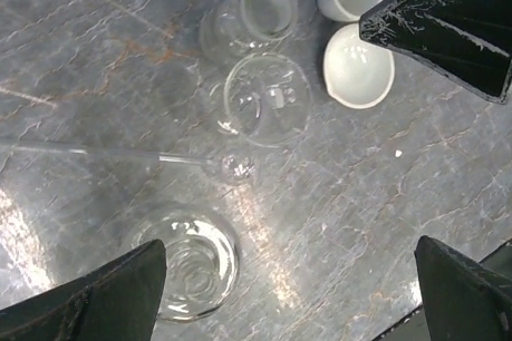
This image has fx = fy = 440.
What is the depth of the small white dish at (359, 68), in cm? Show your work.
Real size ≈ 6.4 cm
Edge pixels: (327, 46), (387, 95)
Size in the image = √((387 − 327)² + (95 − 46)²) = 77 px
Depth = focal length × real size / size in the image = 440 × 6.4 / 77 = 36.6 cm
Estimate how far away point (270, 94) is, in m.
0.339
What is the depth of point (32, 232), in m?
0.278
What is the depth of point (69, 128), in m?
0.281
